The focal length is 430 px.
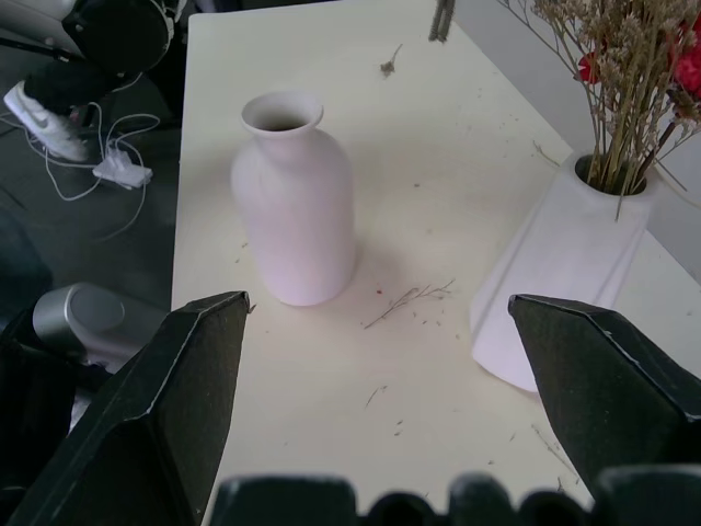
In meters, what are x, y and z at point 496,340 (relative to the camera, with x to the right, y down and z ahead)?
(0.092, 0.048, 0.262)

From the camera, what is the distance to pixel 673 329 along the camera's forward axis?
32.2cm

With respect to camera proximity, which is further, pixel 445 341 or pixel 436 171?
pixel 436 171

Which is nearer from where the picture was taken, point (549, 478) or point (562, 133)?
point (549, 478)

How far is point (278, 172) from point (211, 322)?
176 millimetres

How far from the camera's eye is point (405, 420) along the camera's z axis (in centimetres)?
27.5

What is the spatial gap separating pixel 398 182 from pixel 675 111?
27.0cm

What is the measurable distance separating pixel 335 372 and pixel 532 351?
214mm

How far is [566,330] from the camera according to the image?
0.082 m

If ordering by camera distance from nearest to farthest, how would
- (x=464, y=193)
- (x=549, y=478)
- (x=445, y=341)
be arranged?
(x=549, y=478)
(x=445, y=341)
(x=464, y=193)

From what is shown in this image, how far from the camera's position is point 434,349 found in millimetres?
308

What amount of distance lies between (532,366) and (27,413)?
1.432 ft

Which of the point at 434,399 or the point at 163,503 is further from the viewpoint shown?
the point at 434,399

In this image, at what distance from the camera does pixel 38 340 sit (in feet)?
1.388

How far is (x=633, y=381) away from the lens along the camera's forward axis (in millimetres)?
65

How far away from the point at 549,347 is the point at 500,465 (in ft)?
0.673

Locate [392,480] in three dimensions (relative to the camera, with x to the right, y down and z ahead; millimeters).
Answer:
(28, 128, 251)

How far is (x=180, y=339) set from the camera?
0.070 meters

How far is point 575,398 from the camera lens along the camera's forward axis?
3.10 inches

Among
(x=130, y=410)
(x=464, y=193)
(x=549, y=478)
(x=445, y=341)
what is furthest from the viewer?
(x=464, y=193)

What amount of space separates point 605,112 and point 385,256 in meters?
0.209

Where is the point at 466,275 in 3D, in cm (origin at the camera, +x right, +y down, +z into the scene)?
(9.8, 1.1, 35.0)

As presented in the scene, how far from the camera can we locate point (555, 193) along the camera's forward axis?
205mm
